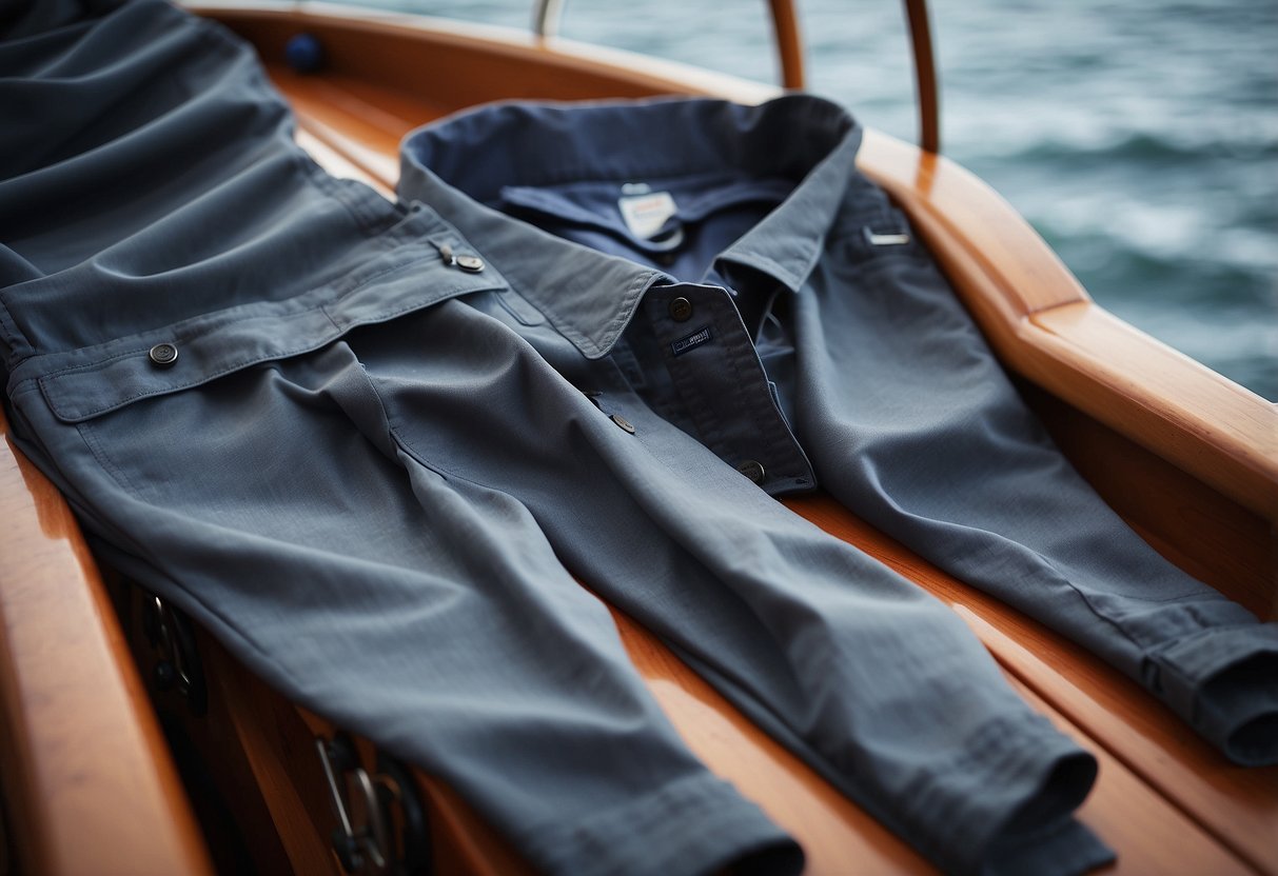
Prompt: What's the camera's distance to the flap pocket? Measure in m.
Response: 0.621 m

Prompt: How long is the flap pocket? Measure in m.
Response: 0.187 m

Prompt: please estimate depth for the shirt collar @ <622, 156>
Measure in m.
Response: 0.786 m

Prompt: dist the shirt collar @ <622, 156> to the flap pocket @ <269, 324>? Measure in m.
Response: 0.241 m

